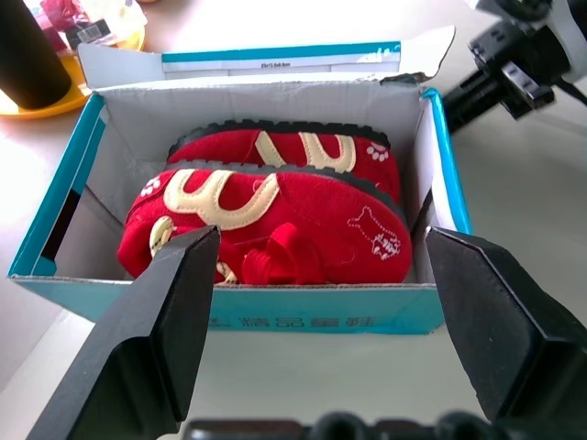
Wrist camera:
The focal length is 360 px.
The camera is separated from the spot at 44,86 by 33 centimetres.
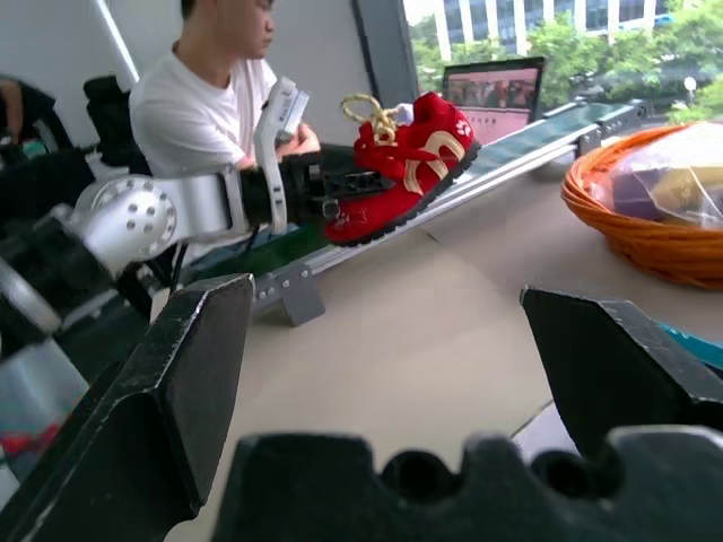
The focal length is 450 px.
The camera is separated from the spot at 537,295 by 10 centimetres.
